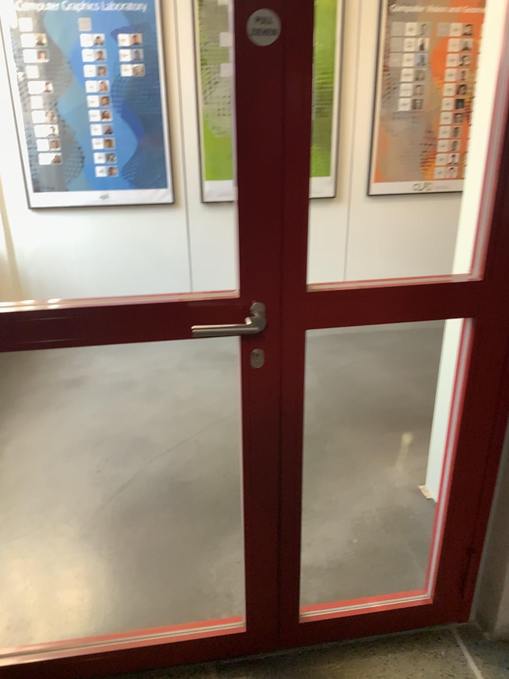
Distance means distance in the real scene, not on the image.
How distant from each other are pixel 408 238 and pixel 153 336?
3246mm

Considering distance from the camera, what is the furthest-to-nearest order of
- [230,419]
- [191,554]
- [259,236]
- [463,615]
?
[230,419]
[191,554]
[463,615]
[259,236]

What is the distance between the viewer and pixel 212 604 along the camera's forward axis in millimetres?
1819

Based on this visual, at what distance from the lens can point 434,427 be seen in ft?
6.35

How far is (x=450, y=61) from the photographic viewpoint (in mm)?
3682

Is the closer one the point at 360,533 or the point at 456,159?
the point at 360,533

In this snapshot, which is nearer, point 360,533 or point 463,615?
point 463,615

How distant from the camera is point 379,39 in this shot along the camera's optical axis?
3559mm

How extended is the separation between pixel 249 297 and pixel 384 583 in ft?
3.93

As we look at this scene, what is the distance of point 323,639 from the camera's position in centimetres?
168

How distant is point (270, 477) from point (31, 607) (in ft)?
3.30

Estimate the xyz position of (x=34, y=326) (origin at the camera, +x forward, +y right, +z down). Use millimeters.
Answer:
(1181, -460, -23)

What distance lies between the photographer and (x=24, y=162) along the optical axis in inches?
138

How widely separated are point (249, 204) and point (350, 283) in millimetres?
303

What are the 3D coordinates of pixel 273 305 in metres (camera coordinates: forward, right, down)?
(1.24, 0.04, -0.07)

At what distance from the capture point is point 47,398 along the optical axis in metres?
3.10

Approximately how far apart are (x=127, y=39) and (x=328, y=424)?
98.0 inches

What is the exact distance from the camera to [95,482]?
7.89 ft

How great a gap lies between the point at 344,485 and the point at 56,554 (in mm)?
1151

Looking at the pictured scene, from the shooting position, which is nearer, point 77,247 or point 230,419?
point 230,419

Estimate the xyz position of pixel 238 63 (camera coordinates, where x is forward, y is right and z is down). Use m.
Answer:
(1.05, -0.03, -0.51)

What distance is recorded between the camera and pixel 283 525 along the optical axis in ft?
4.90

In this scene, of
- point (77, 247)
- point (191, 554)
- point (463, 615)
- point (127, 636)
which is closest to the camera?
point (127, 636)
